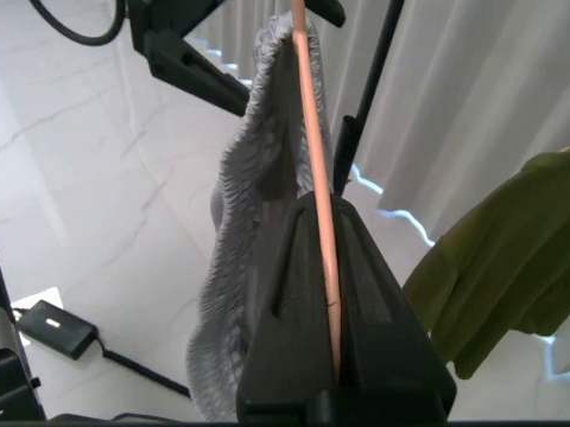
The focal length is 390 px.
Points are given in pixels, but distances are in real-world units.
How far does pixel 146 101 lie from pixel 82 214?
2.689ft

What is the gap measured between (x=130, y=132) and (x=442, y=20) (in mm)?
1383

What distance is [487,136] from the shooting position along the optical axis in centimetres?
121.0

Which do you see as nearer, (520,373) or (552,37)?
(552,37)

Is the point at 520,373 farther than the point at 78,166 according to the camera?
No

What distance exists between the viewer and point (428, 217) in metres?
1.536

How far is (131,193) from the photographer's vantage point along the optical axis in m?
1.534

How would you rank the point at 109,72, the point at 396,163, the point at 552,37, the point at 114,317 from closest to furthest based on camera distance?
the point at 552,37 → the point at 114,317 → the point at 396,163 → the point at 109,72

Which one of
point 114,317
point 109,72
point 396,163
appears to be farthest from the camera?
point 109,72

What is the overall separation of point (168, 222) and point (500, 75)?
1219 millimetres

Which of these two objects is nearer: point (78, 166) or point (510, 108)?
point (510, 108)

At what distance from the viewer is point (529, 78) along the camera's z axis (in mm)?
1045

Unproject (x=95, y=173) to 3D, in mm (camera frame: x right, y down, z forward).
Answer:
(-781, -165, 1584)

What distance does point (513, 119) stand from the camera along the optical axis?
1124 mm

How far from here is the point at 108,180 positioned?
1568 mm

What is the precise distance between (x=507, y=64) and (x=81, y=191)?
154.3cm

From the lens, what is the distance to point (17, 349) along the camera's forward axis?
0.363m

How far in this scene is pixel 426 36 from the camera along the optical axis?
124.3 centimetres

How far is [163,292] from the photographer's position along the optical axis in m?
1.257

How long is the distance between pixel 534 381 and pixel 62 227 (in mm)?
1677

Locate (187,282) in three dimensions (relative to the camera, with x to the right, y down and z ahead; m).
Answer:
(-0.328, 0.234, 1.293)

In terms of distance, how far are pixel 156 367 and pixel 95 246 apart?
505mm

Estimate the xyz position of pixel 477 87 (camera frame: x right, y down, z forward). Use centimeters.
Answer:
(61.3, -40.2, 120.1)
